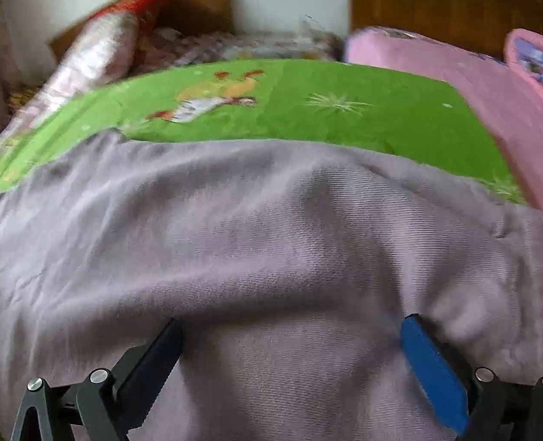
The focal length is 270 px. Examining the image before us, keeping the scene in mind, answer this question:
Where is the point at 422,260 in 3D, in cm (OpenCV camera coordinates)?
(7.1, 1.8, 11.1)

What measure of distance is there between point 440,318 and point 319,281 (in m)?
0.061

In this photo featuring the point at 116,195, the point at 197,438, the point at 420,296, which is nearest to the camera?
the point at 197,438

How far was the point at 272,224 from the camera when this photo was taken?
136 millimetres

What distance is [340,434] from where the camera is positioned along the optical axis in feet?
0.261

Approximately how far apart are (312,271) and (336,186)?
53 mm

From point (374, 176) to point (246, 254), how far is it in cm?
8.4

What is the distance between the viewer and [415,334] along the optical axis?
8.6cm

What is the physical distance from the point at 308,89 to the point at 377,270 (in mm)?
220

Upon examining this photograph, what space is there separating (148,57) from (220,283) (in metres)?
1.350

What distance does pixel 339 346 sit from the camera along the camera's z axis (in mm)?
99

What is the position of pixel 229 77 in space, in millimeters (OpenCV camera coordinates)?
(-57, -184, 304)

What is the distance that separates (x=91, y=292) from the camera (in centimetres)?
12.8

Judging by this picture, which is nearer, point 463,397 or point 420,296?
point 463,397

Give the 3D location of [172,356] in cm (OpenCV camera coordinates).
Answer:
(-4.2, 5.4, 9.4)

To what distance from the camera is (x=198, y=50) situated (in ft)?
3.379

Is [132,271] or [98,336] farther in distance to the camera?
[132,271]

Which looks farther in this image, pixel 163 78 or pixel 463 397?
pixel 163 78

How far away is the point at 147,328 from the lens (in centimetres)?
11.1

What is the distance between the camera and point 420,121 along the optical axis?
0.718 feet

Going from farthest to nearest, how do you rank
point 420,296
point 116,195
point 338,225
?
point 116,195, point 338,225, point 420,296

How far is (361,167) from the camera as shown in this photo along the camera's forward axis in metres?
0.151

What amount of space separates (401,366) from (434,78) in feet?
2.359
